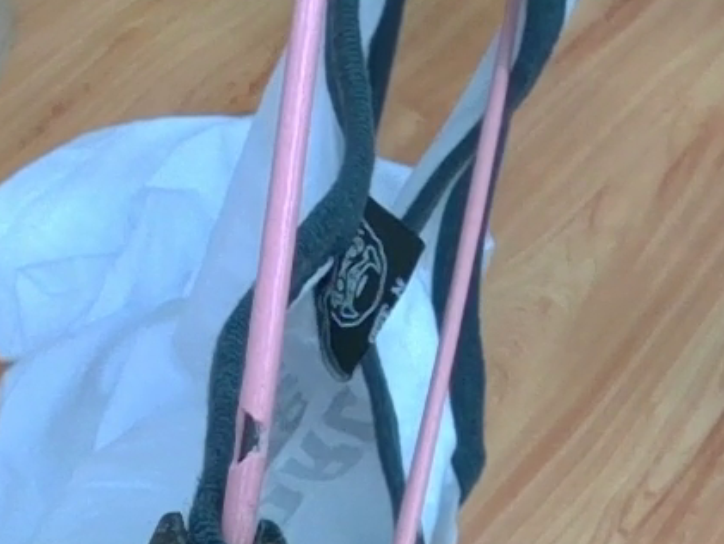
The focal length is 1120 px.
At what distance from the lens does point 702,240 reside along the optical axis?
24.82 inches

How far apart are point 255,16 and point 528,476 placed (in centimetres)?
31.6

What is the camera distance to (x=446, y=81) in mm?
668

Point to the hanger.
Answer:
(286, 169)

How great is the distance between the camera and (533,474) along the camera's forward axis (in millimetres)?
537

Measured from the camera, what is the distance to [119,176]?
0.584 m

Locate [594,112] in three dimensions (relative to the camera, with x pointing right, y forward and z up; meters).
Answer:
(0.129, 0.671, 0.088)

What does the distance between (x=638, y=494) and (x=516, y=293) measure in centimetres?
12.0

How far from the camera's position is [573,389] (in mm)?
566

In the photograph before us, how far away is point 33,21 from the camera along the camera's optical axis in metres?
0.649

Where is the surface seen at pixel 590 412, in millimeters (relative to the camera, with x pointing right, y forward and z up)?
(110, 560, -70)

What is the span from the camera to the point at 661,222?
63.4cm

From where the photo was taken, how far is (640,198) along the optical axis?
641 mm
